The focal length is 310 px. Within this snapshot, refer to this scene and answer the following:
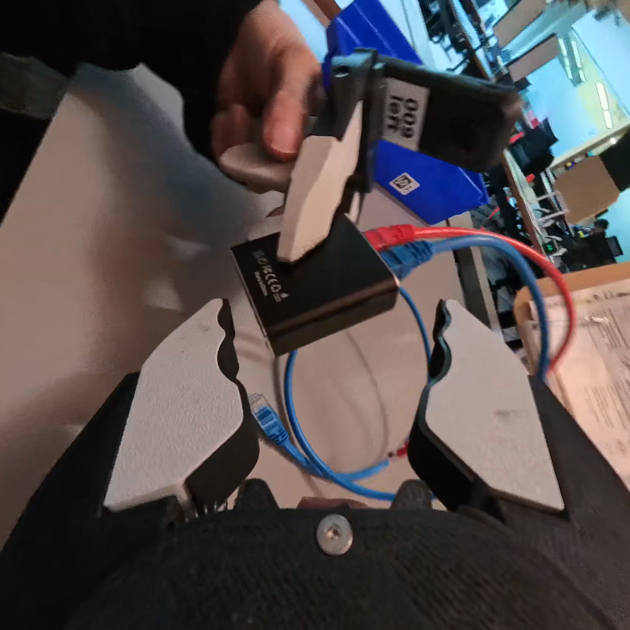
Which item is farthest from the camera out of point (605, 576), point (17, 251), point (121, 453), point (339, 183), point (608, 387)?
point (608, 387)

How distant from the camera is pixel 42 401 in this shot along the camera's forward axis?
6.02 inches

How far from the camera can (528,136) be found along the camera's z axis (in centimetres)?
383.5

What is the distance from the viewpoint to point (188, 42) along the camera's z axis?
0.620 ft

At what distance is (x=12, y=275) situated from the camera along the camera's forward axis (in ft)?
0.53

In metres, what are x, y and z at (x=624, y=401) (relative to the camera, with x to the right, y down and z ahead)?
(0.401, 0.111, 0.377)

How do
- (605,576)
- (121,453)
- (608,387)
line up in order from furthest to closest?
(608,387) → (121,453) → (605,576)

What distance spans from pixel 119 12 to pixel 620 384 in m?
0.61

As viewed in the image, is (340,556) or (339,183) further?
(339,183)

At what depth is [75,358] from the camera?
0.545ft

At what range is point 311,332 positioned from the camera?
0.12 meters

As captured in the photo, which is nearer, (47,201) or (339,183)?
(339,183)

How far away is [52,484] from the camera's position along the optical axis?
2.50 inches

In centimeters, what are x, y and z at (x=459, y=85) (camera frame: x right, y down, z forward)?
(8.3, -13.1, 17.3)

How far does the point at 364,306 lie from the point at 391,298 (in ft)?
0.04

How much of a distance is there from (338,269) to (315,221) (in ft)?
0.08

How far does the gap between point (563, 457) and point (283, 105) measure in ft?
0.56

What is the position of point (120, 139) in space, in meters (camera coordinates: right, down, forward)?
(-0.131, -0.120, 0.222)

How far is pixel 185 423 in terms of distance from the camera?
0.07 metres

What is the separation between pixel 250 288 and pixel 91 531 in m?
0.09

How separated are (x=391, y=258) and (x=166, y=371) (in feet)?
0.34

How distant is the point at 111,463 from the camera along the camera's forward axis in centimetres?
6.6
